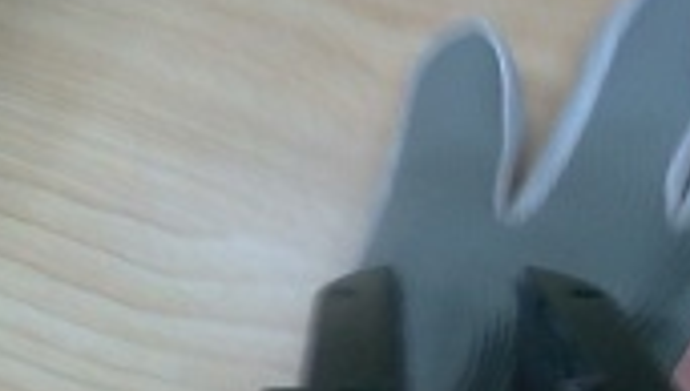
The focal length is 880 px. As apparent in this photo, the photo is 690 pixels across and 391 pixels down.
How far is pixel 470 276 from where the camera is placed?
15.1 centimetres

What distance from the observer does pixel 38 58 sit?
22.9 cm

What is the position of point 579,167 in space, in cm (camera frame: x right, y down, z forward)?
(4.3, -0.5, 16.1)

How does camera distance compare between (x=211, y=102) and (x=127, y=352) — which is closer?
(x=127, y=352)

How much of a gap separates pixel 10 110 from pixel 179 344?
83mm

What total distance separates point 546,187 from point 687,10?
4.3cm

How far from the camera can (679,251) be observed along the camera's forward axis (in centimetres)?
14.8

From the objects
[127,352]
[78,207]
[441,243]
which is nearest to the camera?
[441,243]

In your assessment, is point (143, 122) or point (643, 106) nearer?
point (643, 106)

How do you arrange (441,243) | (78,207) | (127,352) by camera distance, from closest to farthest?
(441,243), (127,352), (78,207)

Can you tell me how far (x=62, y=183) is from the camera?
20.6 cm

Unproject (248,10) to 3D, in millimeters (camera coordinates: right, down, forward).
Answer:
(-23, -45, 223)

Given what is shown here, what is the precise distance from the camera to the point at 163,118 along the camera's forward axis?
0.688ft

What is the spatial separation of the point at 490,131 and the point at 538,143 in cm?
2.2

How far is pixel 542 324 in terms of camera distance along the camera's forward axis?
0.310 feet

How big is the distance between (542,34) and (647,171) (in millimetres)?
54

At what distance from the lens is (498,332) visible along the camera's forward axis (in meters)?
0.14

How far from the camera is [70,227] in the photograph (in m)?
0.20

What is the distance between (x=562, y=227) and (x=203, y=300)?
0.07 metres

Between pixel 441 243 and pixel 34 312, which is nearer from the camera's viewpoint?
pixel 441 243

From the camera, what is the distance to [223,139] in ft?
0.67

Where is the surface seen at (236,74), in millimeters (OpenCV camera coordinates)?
(-25, -28, 213)

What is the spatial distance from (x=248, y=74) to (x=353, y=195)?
44 mm
